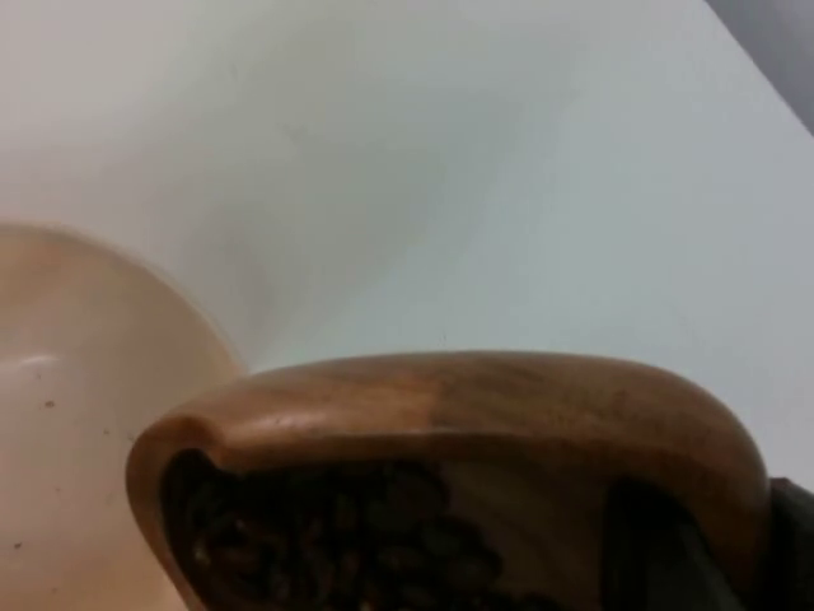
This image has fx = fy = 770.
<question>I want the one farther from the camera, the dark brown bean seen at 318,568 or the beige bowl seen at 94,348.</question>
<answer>That's the beige bowl.</answer>
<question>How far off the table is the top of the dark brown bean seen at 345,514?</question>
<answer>It reaches 243 mm.</answer>
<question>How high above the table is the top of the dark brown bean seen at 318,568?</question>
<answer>It reaches 234 mm.</answer>
